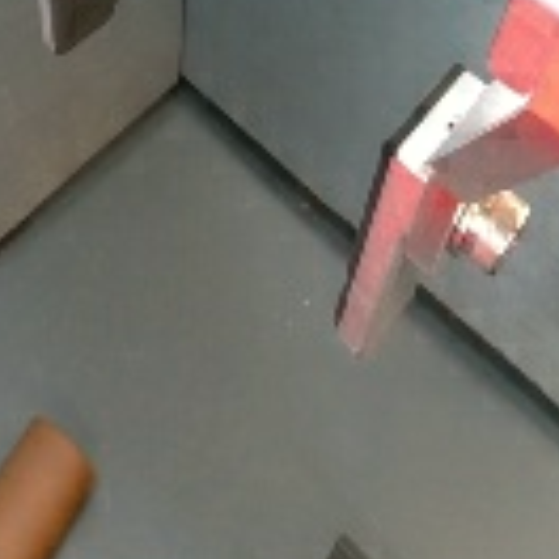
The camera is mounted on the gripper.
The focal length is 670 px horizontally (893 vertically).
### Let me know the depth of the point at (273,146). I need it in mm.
385mm

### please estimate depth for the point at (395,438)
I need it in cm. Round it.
32cm

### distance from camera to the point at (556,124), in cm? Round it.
10cm

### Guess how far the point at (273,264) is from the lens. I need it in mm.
360mm

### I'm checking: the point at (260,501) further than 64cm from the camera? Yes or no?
no

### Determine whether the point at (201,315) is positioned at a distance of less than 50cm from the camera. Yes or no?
yes

